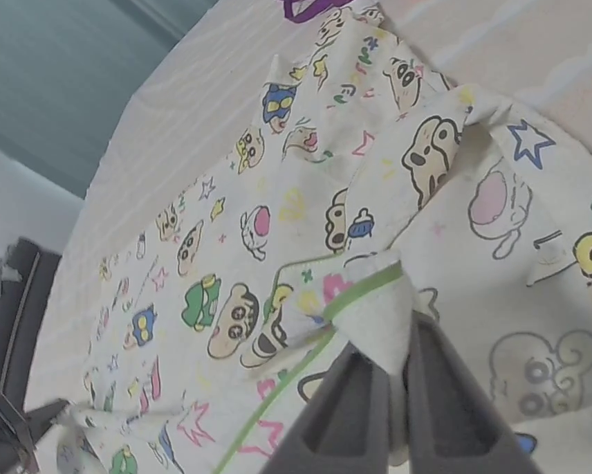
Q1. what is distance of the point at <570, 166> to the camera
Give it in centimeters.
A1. 11.7 centimeters

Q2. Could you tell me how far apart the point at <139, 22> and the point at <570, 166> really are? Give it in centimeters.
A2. 184.3 centimeters

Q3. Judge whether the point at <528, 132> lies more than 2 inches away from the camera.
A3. Yes

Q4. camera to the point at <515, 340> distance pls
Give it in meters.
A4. 0.115 meters

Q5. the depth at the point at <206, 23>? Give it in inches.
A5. 39.6 inches

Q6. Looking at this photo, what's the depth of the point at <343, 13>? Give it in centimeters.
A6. 25.2 centimeters

